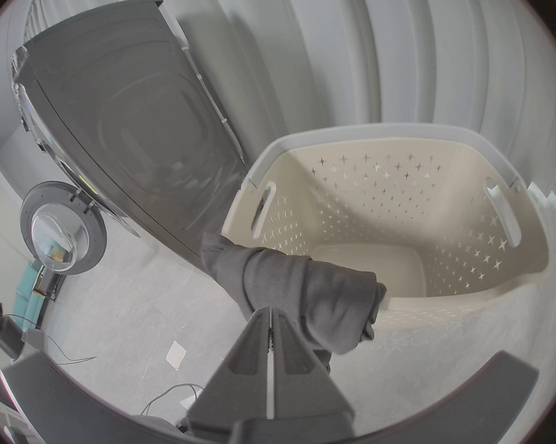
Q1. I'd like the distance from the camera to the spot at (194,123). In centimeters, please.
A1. approx. 37.0 centimeters

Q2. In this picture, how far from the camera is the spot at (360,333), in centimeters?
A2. approx. 10.3 centimeters

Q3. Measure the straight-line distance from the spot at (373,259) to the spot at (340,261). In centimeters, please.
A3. approx. 9.5 centimeters

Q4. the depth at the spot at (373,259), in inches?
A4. approx. 17.4 inches

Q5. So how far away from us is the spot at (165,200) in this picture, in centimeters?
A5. approx. 33.1 centimeters

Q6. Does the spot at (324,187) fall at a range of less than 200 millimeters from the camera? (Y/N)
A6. N

